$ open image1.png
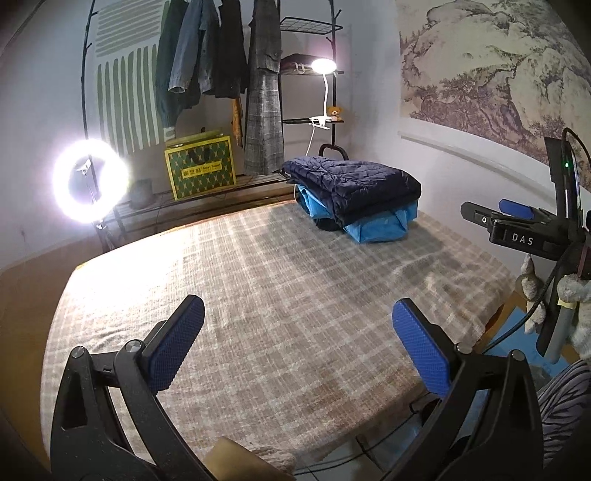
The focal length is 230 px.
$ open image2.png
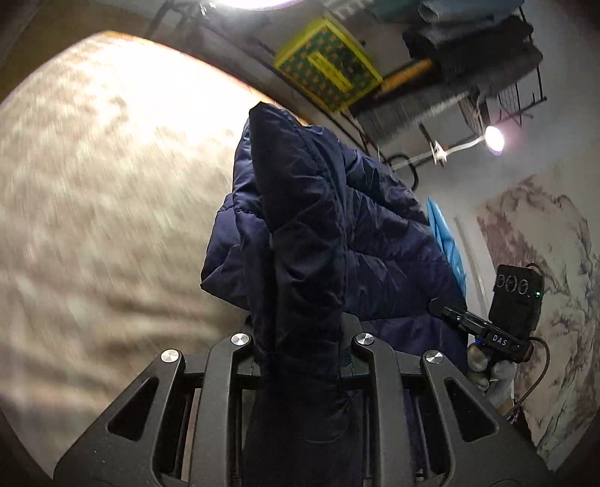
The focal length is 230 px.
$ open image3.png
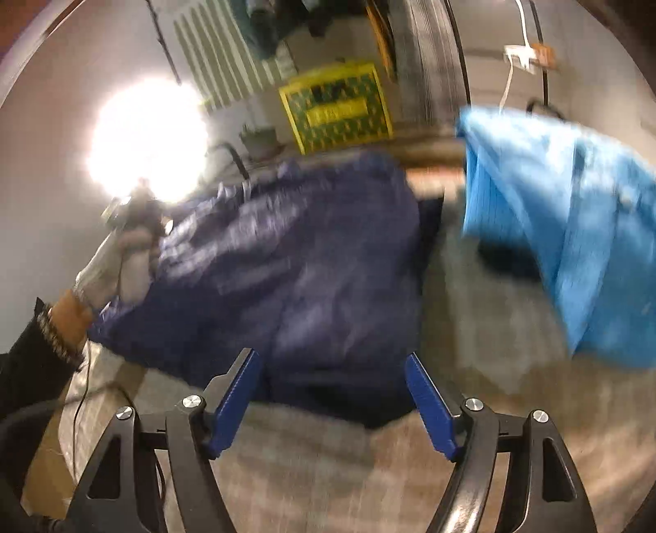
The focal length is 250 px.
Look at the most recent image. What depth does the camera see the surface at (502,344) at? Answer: About 6.4 inches.
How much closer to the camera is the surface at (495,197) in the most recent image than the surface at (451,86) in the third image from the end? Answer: 24.1 inches.
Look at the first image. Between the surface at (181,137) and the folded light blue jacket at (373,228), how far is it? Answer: About 40.4 inches.
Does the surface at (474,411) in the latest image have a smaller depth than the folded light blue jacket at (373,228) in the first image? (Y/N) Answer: Y.
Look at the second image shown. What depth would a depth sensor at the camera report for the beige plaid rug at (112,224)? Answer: About 4.7 inches.
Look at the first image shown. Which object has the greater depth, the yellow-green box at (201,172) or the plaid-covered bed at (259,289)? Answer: The yellow-green box.
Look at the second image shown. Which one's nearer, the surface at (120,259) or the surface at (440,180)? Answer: The surface at (120,259).
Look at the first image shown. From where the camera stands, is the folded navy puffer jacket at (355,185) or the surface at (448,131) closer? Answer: The folded navy puffer jacket at (355,185).
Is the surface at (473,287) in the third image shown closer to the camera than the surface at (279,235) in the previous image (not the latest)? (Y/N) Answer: N.
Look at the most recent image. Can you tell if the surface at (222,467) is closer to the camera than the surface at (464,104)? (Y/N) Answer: Y.
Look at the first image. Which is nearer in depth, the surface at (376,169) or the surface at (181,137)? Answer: The surface at (376,169).
